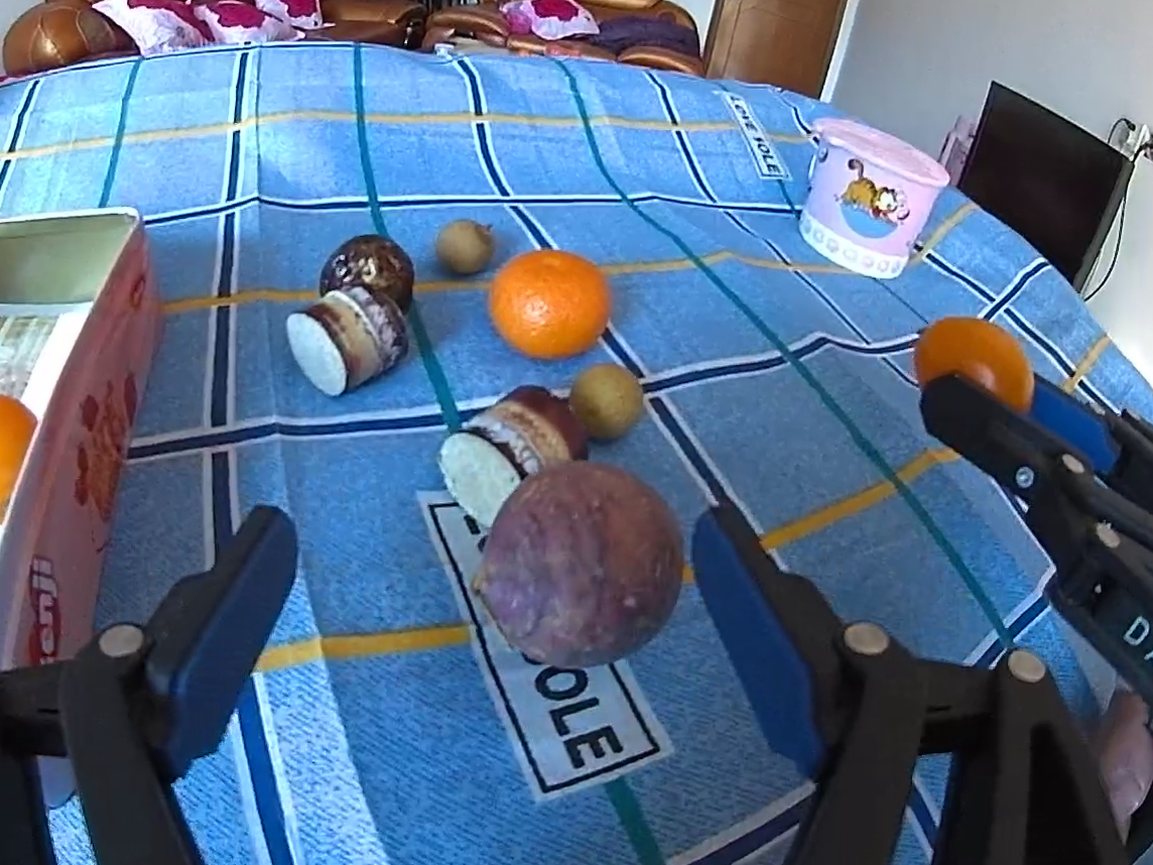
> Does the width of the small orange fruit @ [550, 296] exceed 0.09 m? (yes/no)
No.
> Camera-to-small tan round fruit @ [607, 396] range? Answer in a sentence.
Relative to the camera, the small tan round fruit @ [607, 396] sits at a depth of 0.201 m.
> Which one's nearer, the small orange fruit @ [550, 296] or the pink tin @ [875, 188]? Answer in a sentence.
The nearer to the camera, of the small orange fruit @ [550, 296] and the pink tin @ [875, 188], is the small orange fruit.
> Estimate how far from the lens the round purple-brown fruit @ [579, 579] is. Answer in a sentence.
Relative to the camera, the round purple-brown fruit @ [579, 579] sits at a depth of 0.113 m.
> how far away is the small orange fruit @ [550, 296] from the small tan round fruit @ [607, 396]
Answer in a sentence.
The distance from the small tan round fruit @ [607, 396] to the small orange fruit @ [550, 296] is 0.046 m.
